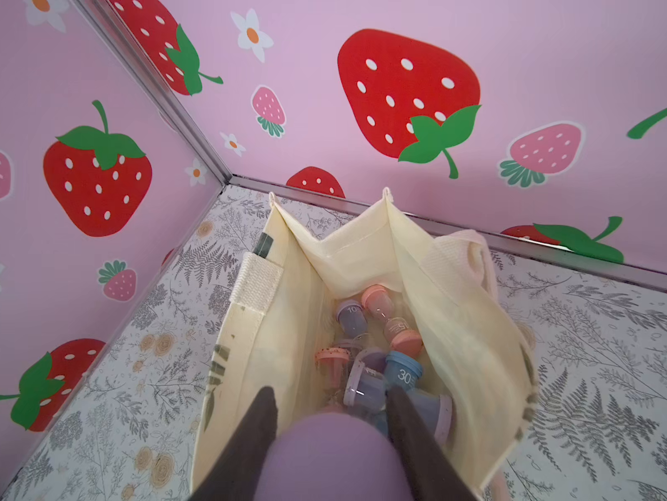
How far into the scene is the purple hourglass seen at (332, 460), counting from the camera? Use millimetres. No need to be exact. Don't use digits.
=> seventy-one millimetres
depth check: point (604, 287) vs point (594, 54), which is farther
=> point (604, 287)
depth of point (260, 135) relative to point (599, 215), how much more
Use millimetres. No need to be exact. Don't use digits.
=> one hundred ninety millimetres
So how far away from us is point (116, 473) in this picture? Use millimetres. No need to be exact. Don't use digits.
=> four hundred twenty-three millimetres
How far off is point (216, 324) from whoever took this picture? Use millimetres. No need to be exact. Don't use digits.
=> five hundred six millimetres
Tell me how far into the scene point (26, 82) sits, measured from the camera. Use millimetres. No need to be exact. Don't use digits.
=> four hundred five millimetres
Give an estimate of the distance between the purple hourglass seen at (332, 460) and point (604, 287). Use millimetres. No need to be exact. Don't use digits.
=> four hundred seventy millimetres
